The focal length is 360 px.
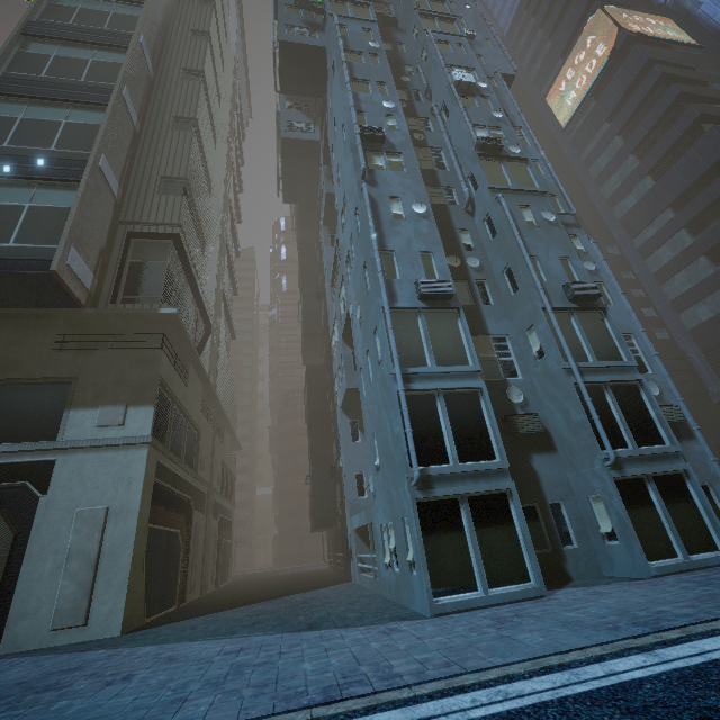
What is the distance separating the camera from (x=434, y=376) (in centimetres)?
1112

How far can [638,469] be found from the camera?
10.7 meters

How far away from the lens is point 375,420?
41.8 feet

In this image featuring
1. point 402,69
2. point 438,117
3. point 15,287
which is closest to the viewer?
point 15,287

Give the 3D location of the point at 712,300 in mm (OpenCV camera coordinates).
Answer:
(25732, -4309, 26266)

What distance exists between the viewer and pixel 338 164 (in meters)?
19.7

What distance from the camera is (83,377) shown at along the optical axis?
1466 centimetres

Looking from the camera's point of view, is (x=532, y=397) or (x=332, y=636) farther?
(x=532, y=397)

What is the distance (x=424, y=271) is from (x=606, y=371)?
7.16 meters

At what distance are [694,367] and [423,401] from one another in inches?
1108

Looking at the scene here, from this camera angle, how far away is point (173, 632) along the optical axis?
10461 millimetres

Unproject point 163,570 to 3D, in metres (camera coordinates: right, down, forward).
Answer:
(-8.32, 8.94, 15.27)

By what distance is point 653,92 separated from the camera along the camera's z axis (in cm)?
3044

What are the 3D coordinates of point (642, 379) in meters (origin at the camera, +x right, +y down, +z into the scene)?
(9.67, 0.67, 12.30)

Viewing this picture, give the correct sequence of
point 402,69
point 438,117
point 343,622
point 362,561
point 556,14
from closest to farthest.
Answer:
1. point 343,622
2. point 362,561
3. point 438,117
4. point 402,69
5. point 556,14

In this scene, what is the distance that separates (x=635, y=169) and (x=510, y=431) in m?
33.4

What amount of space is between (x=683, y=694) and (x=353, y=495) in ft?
53.7

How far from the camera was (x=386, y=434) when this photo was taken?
11.3 metres

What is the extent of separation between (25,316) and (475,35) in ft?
112

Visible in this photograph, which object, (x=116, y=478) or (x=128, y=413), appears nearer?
(x=116, y=478)

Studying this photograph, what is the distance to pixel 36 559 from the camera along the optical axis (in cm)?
1170

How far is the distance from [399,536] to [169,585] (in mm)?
12200

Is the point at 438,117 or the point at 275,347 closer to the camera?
the point at 438,117
